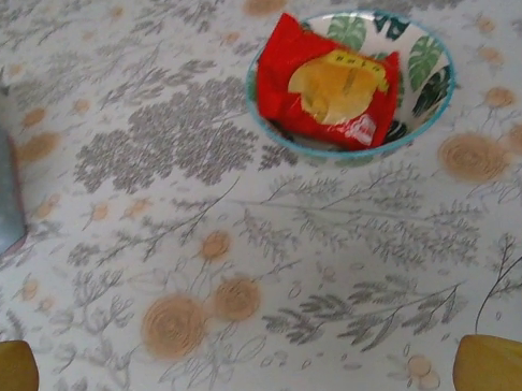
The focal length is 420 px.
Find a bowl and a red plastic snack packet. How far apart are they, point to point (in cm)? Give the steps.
Bowl: pixel (377, 32), depth ≈ 28.0 cm
Red plastic snack packet: pixel (329, 93), depth ≈ 25.9 cm
Offset in the image plane ≈ 6.0 cm
Depth offset = 28.0 - 25.9 = 2.1 cm
Straight-line distance = √(offset in the image plane² + depth offset²) = √(6.0² + 2.1²) = 6.4 cm
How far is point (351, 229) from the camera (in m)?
0.26
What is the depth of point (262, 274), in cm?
25.6
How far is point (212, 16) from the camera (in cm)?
40.0
